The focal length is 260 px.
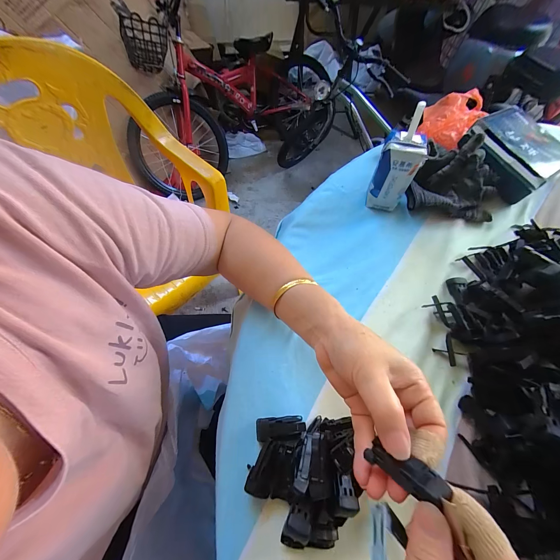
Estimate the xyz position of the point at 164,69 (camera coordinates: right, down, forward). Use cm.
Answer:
(-58.8, -107.0, 130.4)

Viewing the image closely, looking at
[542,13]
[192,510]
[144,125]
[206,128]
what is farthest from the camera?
[542,13]

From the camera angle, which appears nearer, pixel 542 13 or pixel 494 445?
pixel 494 445

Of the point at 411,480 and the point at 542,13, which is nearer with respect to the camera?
the point at 411,480

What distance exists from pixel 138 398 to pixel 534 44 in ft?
7.30

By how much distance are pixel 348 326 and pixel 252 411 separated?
143 millimetres

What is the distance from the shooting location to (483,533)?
0.420 ft

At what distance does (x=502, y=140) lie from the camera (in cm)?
41.3

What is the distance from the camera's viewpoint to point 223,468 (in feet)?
0.82

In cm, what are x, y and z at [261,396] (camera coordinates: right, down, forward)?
(-1.9, 12.4, 27.4)

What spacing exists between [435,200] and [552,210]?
23.4cm

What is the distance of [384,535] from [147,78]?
1.89 meters

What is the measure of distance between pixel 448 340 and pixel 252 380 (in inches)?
9.14

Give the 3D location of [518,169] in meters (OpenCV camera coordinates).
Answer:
(0.362, -0.167, 0.388)

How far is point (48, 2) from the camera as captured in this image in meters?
1.16

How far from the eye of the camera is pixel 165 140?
2.563 ft

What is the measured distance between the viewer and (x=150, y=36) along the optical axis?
44.42 inches

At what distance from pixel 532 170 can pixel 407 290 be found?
0.29 m

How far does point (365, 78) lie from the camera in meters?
2.18

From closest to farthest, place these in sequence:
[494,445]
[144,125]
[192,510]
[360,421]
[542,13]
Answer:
[360,421]
[494,445]
[192,510]
[144,125]
[542,13]

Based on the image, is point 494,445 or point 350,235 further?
point 350,235

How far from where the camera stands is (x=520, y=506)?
23.6 centimetres

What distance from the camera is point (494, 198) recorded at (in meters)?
0.44
